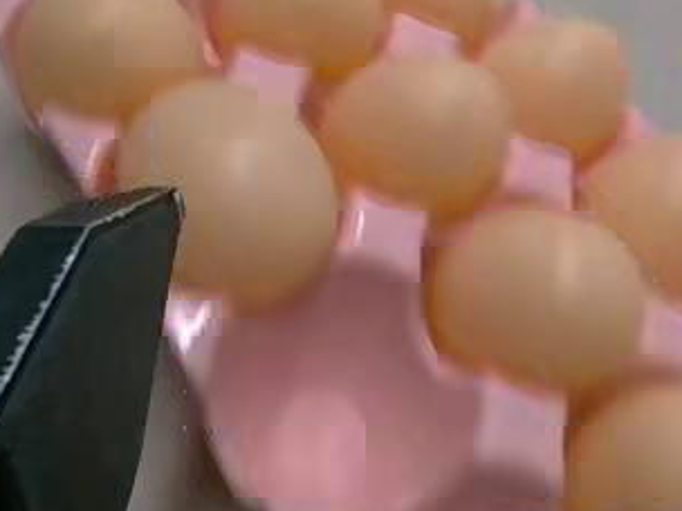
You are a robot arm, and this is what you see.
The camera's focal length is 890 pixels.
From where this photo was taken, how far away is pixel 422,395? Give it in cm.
15.5
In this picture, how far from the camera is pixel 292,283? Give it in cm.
15.3
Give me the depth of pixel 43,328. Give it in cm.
6.7
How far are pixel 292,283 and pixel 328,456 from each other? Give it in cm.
2.9
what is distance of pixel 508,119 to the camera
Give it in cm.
18.1
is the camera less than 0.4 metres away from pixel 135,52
Yes.
